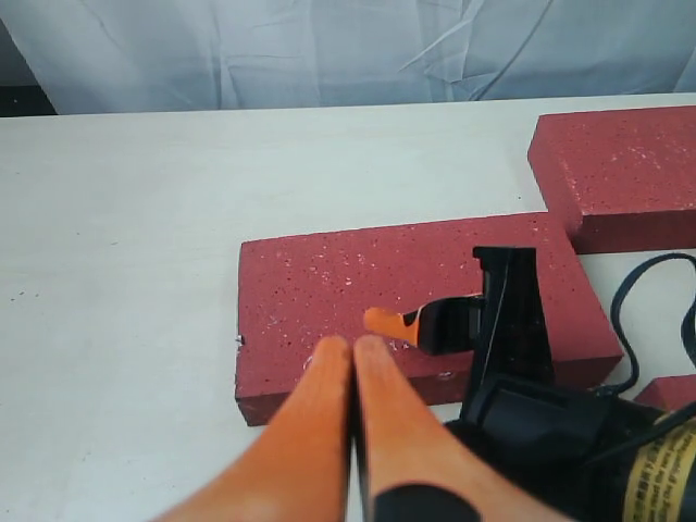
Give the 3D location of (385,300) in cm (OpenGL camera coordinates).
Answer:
(2.6, -4.3, -35.8)

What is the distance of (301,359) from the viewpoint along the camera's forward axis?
33.0 centimetres

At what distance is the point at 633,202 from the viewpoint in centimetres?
40.6

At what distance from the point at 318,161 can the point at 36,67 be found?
0.342 metres

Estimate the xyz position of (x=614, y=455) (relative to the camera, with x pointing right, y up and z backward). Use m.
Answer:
(0.089, -0.073, -0.180)

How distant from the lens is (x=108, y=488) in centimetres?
34.0

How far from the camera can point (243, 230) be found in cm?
47.0

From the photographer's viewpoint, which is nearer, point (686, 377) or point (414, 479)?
point (414, 479)

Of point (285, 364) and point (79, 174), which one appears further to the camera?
point (79, 174)

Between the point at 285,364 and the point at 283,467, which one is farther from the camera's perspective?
the point at 285,364

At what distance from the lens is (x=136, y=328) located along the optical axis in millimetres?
411

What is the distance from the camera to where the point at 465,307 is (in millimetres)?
266

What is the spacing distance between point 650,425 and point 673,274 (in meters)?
0.292

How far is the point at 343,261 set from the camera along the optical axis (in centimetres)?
37.9

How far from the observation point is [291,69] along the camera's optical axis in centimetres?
59.5

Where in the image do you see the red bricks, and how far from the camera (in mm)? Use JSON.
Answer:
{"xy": [413, 288], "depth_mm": 364}

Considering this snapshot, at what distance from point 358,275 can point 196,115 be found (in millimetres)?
307

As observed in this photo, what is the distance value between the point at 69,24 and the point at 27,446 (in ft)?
1.367
